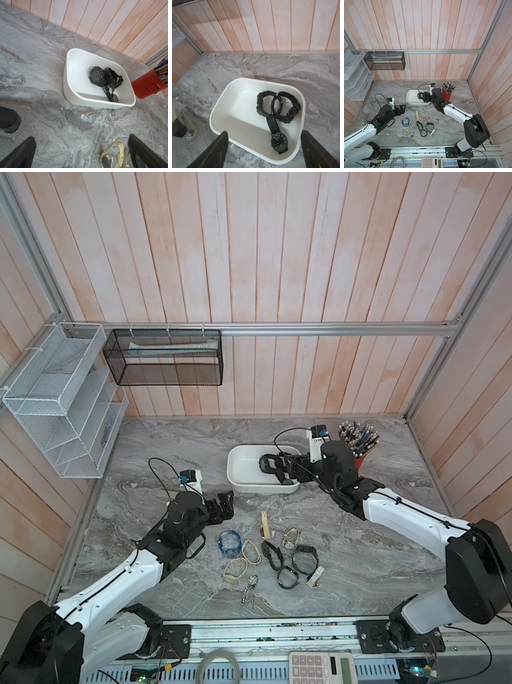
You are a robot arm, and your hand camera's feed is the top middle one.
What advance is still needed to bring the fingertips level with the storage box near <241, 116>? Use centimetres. 17.1 centimetres.
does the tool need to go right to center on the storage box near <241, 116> No.
